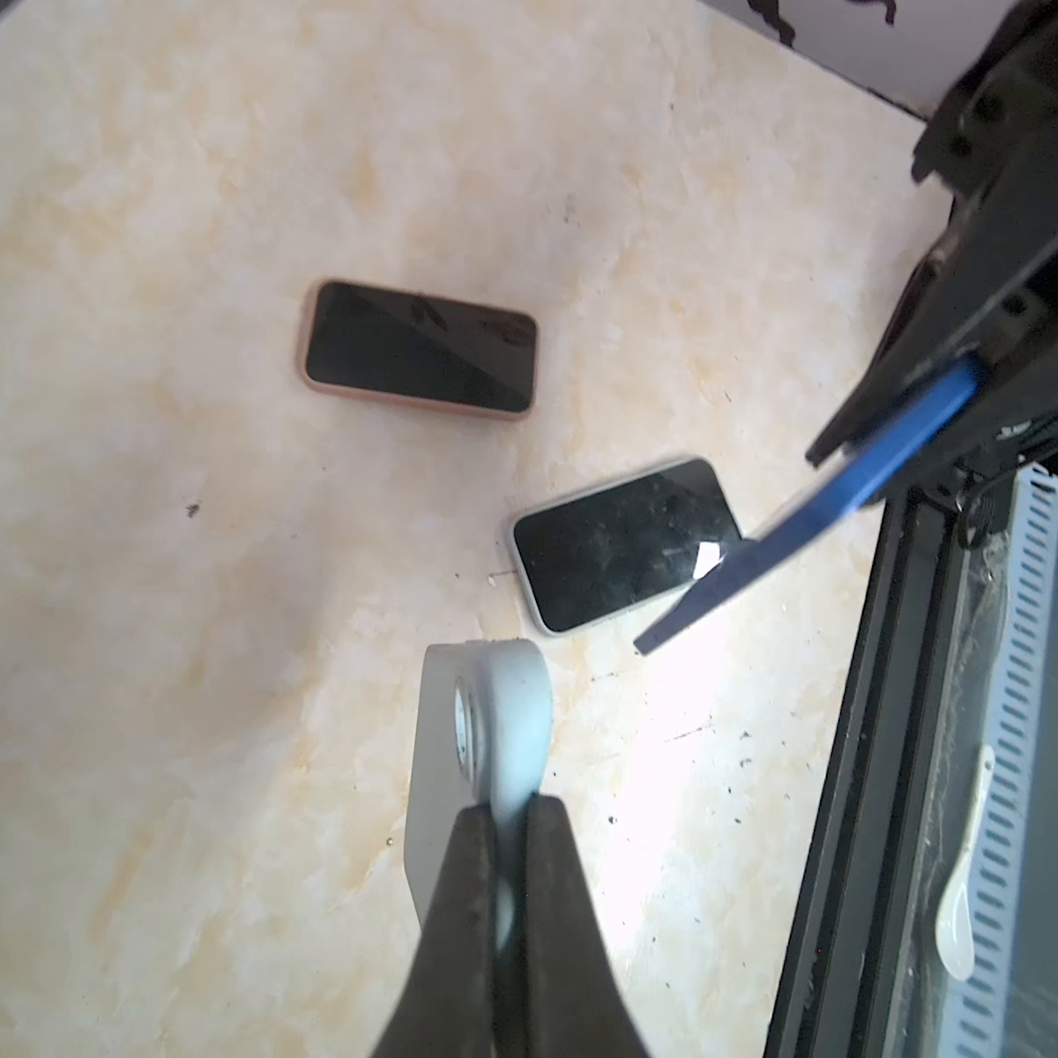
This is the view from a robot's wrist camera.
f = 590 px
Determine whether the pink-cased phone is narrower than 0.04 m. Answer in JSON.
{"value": false}
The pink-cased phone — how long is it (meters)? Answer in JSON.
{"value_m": 0.15}
